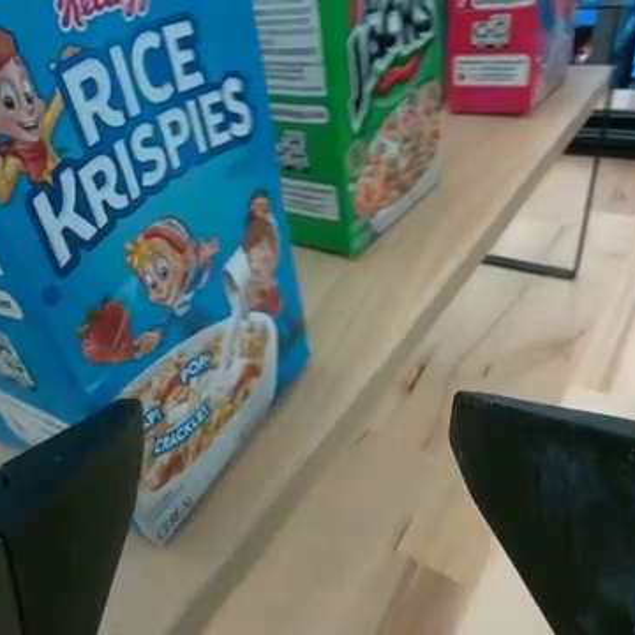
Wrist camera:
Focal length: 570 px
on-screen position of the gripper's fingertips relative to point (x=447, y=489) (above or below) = above
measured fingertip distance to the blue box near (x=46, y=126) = 7 cm
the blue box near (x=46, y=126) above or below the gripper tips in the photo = above
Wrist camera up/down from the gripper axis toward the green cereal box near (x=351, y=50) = up
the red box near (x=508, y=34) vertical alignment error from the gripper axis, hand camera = up: 9 cm
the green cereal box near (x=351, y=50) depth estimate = 17 cm
